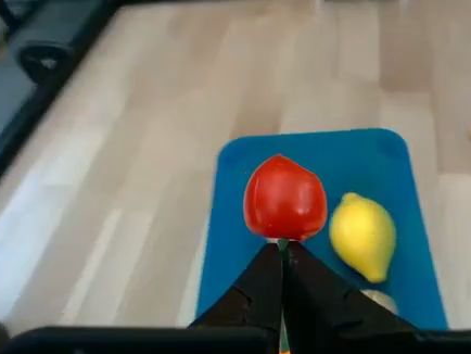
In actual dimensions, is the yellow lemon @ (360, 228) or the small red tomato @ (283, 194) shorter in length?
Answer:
small red tomato
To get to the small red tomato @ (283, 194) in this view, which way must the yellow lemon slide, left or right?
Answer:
left
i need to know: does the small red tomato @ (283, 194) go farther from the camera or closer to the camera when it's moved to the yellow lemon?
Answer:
farther
